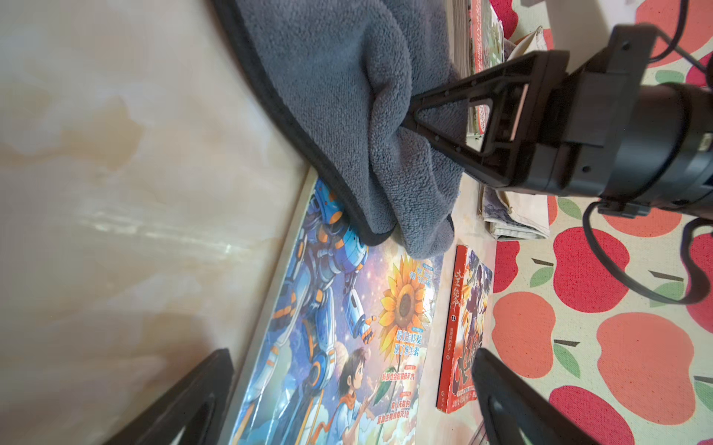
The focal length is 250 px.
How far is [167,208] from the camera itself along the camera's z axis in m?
0.088

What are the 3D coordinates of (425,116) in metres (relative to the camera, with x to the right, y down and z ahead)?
(0.042, -0.056, 0.145)

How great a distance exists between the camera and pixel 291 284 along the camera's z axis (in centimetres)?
12.6

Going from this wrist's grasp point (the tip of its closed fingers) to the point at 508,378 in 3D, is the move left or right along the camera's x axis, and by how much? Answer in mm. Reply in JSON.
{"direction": "right", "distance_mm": 48}

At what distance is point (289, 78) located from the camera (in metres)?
0.111

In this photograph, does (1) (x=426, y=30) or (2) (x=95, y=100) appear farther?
(1) (x=426, y=30)

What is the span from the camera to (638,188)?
113mm

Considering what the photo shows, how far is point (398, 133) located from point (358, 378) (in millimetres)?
155

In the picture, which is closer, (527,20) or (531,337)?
(527,20)

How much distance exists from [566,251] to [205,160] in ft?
2.602

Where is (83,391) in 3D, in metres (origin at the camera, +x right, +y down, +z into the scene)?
(-0.079, 0.048, 0.073)

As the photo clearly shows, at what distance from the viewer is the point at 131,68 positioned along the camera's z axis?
79 millimetres

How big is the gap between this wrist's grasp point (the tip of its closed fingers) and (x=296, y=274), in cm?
5.0

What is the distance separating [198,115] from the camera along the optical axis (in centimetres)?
9.4

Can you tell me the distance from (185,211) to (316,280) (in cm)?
7.3

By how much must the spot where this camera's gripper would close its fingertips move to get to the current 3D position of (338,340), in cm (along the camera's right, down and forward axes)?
(-0.9, 2.1, 6.1)

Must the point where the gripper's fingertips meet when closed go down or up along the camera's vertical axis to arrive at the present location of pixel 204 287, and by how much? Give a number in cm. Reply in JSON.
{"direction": "up", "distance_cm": 2.5}

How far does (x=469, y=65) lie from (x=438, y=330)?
308 mm

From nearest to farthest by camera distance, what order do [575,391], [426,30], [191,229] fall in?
[191,229] < [426,30] < [575,391]

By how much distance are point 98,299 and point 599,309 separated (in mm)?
814

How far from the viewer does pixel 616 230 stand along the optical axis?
1.890 ft

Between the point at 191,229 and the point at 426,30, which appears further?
the point at 426,30

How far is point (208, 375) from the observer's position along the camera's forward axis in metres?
0.080

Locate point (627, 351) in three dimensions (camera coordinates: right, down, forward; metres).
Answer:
(0.574, 0.260, 0.519)

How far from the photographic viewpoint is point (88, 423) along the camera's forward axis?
0.074 metres

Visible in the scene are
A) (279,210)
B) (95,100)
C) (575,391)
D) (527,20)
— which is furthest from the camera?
(575,391)

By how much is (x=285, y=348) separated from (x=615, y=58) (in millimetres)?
181
